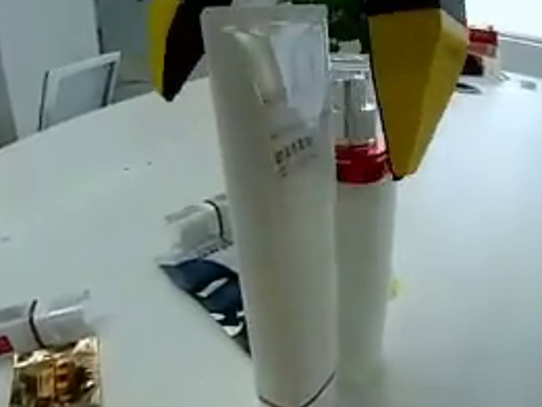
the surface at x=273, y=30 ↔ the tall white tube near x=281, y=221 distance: 61 mm
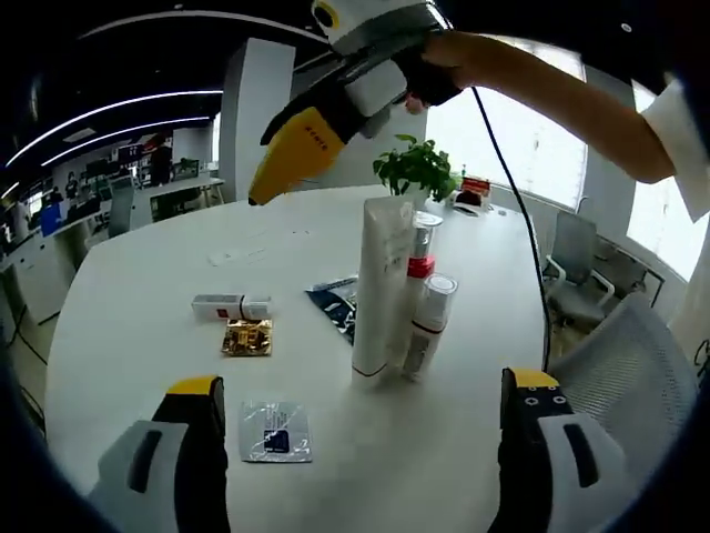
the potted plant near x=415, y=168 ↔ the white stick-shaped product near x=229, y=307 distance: 873 mm
